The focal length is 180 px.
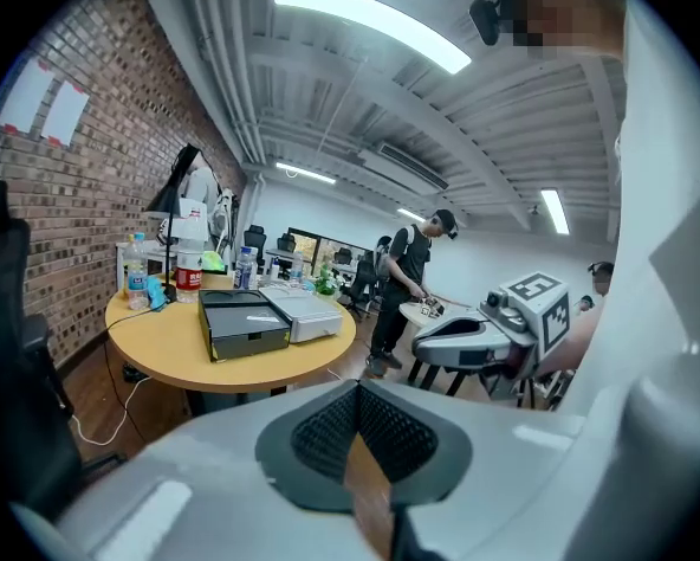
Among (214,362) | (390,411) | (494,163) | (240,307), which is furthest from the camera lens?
(494,163)

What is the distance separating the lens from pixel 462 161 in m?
1.803

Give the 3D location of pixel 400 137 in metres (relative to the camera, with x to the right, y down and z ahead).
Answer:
(0.718, -2.062, 2.146)

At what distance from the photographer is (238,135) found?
227.7 cm

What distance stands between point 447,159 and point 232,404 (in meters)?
3.655

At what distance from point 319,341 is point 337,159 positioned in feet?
10.109

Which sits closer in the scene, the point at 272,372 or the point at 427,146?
the point at 272,372

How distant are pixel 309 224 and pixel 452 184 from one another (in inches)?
128.75

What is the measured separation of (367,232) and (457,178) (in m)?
2.520

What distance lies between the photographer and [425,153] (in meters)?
2.307

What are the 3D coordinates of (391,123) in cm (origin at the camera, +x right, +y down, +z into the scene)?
(55.0, -208.1, 190.7)

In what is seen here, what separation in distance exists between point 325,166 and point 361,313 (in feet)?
10.682

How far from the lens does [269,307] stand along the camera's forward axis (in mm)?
523

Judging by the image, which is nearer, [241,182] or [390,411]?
[390,411]

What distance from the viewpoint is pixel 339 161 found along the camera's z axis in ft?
8.969

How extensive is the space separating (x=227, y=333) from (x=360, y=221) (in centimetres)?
455.4

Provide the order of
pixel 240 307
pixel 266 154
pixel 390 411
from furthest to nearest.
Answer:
pixel 266 154
pixel 240 307
pixel 390 411

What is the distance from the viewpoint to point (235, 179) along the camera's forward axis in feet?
10.164

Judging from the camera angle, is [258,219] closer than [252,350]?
No

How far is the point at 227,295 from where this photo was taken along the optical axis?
1.577ft

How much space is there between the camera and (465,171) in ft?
7.613

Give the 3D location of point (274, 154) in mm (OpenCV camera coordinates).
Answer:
(-1666, -2826, 3367)

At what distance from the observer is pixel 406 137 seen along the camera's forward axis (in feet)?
6.922
